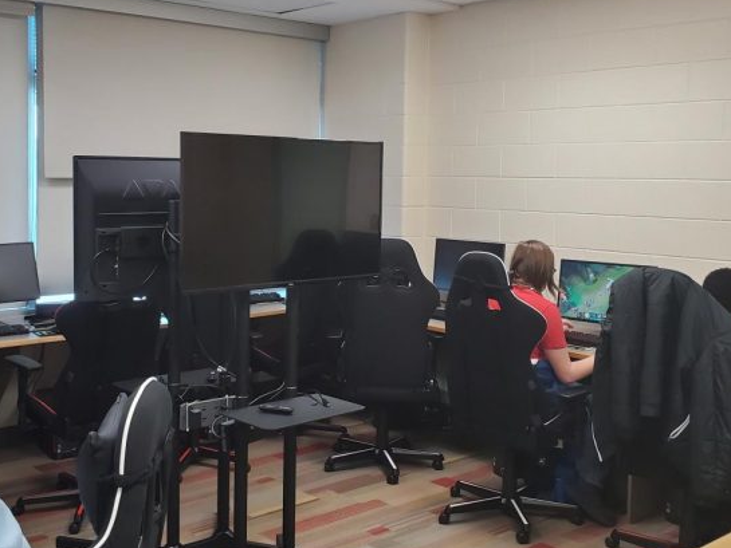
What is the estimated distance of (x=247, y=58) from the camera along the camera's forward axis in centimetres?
610

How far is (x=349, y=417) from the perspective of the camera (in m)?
5.84

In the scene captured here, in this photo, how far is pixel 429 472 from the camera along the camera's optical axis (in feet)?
16.2

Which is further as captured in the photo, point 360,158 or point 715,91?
point 715,91

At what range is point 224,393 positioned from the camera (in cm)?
323

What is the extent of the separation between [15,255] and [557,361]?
2.88 m

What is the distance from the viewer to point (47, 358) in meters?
5.37

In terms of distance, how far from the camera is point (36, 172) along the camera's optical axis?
5231 millimetres

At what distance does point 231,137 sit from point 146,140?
2937 millimetres

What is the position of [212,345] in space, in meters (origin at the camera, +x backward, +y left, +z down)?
(-4.22, 0.70, 0.32)

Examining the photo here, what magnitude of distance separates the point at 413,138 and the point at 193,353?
2.26m

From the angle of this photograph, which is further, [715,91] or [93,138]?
[93,138]

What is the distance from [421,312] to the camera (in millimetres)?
4616

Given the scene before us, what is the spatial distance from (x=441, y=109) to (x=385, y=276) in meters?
1.72

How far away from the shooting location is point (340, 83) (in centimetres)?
637

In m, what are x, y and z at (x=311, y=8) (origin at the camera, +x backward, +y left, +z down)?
(-5.73, 0.33, -1.65)

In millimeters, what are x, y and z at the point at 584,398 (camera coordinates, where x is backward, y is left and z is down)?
(-4112, -952, 543)

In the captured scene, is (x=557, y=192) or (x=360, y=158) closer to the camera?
(x=360, y=158)

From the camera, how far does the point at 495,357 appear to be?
394 cm

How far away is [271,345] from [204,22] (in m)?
2.07

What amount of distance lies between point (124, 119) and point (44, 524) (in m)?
2.49

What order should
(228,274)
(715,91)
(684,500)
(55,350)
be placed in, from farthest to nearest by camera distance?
(55,350) > (715,91) > (684,500) > (228,274)

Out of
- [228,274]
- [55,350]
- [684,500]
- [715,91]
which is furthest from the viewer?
[55,350]
